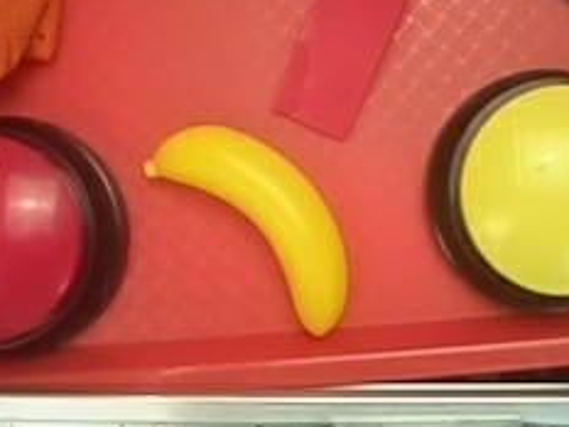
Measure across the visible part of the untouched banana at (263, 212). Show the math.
Physical span ≈ 8.3 cm
Opposite edges: (179, 130), (348, 294)
Span in pixels = √((348 − 179)² + (294 − 130)²) = 235 px
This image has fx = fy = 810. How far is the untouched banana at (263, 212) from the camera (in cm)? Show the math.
Depth = focal length × physical span / span in pixels = 810 × 8.3 / 235 = 28.6 cm
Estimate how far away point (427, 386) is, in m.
0.295
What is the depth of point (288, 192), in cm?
27.8
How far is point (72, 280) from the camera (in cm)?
27.4
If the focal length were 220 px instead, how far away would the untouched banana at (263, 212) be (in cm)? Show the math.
Depth = focal length × physical span / span in pixels = 220 × 8.3 / 235 = 7.8 cm
